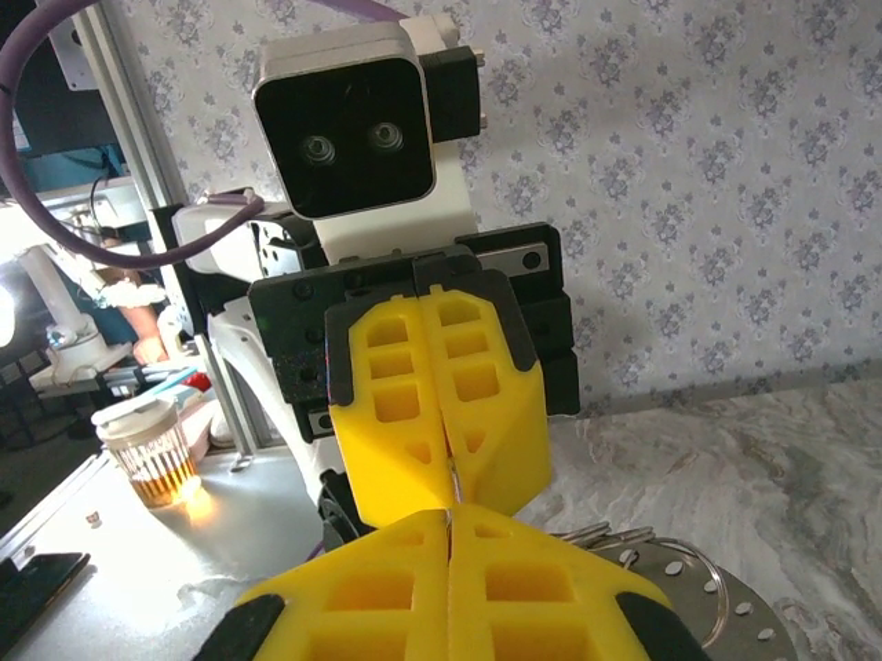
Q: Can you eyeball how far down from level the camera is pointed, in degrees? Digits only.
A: 22
